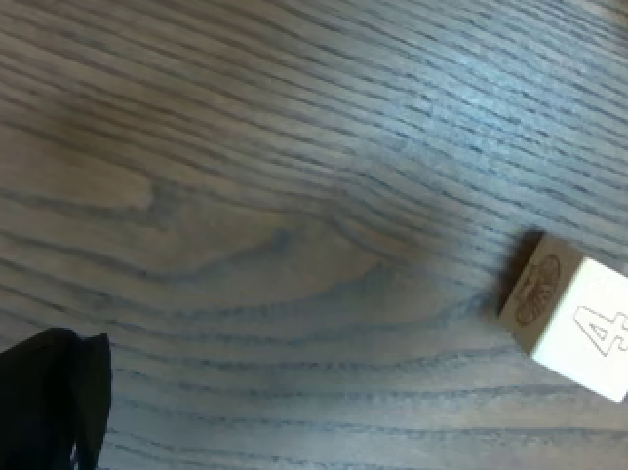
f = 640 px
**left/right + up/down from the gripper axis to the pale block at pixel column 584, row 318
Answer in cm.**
The gripper should go 4.9 cm to the right and 3.9 cm down.

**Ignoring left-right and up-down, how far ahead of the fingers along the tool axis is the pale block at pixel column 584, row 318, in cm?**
Approx. 5.5 cm.

